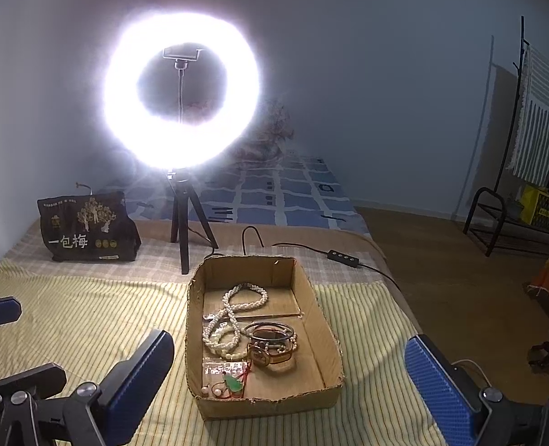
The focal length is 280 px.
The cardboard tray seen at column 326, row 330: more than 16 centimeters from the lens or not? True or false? True.
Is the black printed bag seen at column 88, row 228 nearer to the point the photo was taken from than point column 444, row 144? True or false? True.
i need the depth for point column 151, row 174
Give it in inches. Its depth is about 44.6 inches.
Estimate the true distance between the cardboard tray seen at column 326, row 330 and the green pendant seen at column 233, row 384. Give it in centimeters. About 13.8 centimeters.
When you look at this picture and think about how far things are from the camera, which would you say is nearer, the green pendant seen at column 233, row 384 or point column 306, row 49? The green pendant seen at column 233, row 384.
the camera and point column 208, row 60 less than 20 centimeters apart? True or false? False.
